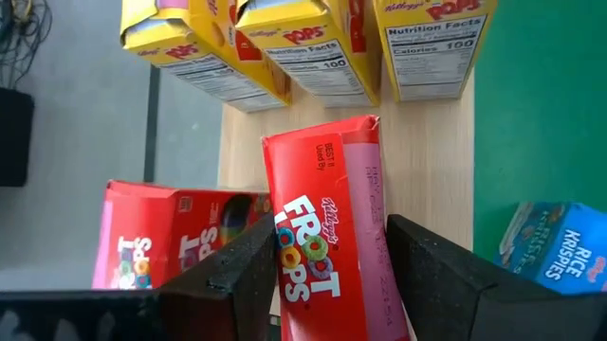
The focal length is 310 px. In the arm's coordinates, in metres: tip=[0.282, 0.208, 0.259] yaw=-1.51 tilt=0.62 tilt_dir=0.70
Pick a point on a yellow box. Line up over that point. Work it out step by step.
Yellow box: pixel (180, 32)
Where the gripper would land: (334, 227)
Offset right in the image ≈ -0.066 m
Offset up in the image ≈ 0.084 m
Image right, in the arm's axes = (cos(yaw), sin(yaw)) = (cos(-1.51), sin(-1.51)) = (0.061, -0.998)
Image up, in the arm's axes = (-sin(yaw), cos(yaw)) = (0.998, 0.061)
Move = offset right × image right + offset up × image up = -0.066 × (0.061, -0.998) + 0.084 × (0.998, 0.061) = (0.080, 0.071) m
New position = tip + move = (0.282, 0.208) + (0.080, 0.071) = (0.362, 0.279) m
Distance to move = √(0.080² + 0.071²) = 0.107 m
Lined up before moving (within 0.02 m)? 0.107 ≥ 0.02, so no
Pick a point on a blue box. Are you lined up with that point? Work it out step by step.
Blue box: pixel (553, 245)
Where the gripper would land: (334, 227)
Offset right in the image ≈ 0.102 m
Offset up in the image ≈ -0.016 m
Image right, in the arm's axes = (cos(yaw), sin(yaw)) = (cos(-1.51), sin(-1.51)) = (0.061, -0.998)
Image up, in the arm's axes = (-sin(yaw), cos(yaw)) = (0.998, 0.061)
Move = offset right × image right + offset up × image up = 0.102 × (0.061, -0.998) + (-0.016) × (0.998, 0.061) = (-0.010, -0.103) m
New position = tip + move = (0.282, 0.208) + (-0.010, -0.103) = (0.272, 0.105) m
Distance to move = √((-0.010)² + (-0.103)²) = 0.103 m
Lined up (within 0.02 m)? 0.103 ≥ 0.02, so no
